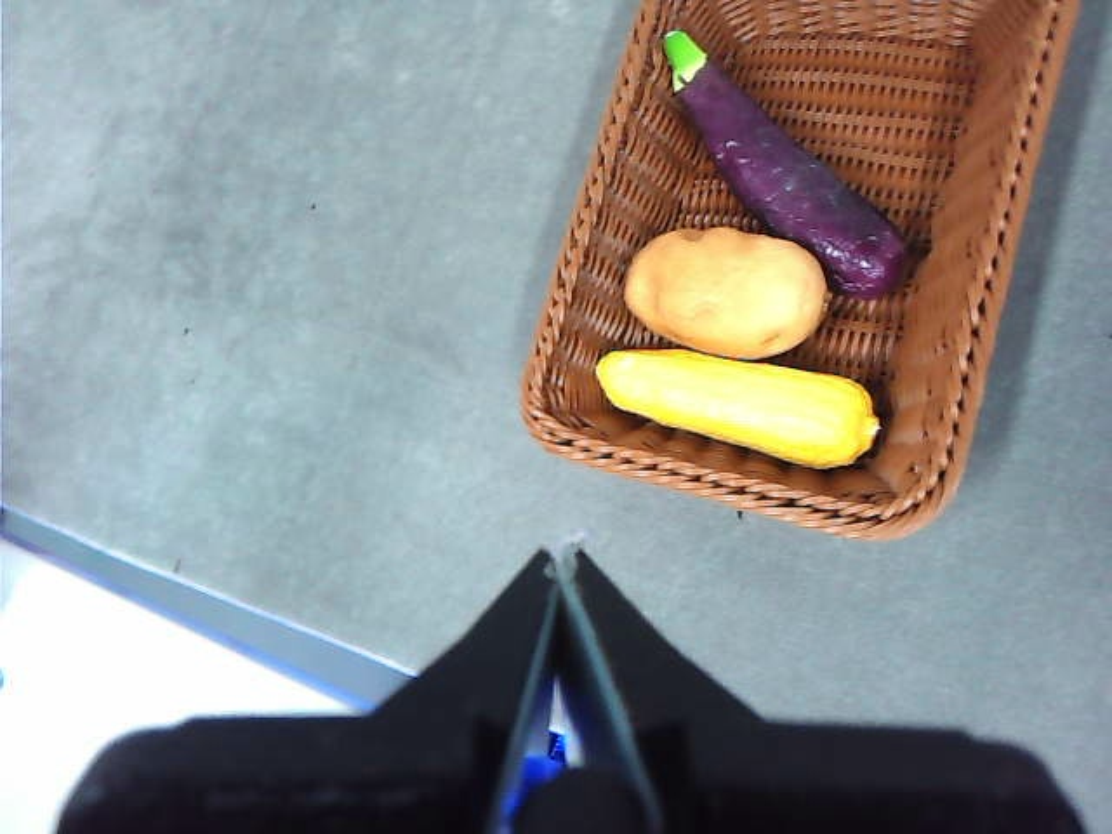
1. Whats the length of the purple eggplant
6.0 inches.
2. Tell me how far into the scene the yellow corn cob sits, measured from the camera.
13.8 inches.
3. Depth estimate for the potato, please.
13.5 inches.
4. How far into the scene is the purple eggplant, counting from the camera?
14.5 inches.
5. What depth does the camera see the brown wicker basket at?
12.7 inches.
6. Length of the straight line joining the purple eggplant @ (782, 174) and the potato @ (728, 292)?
2.7 inches.
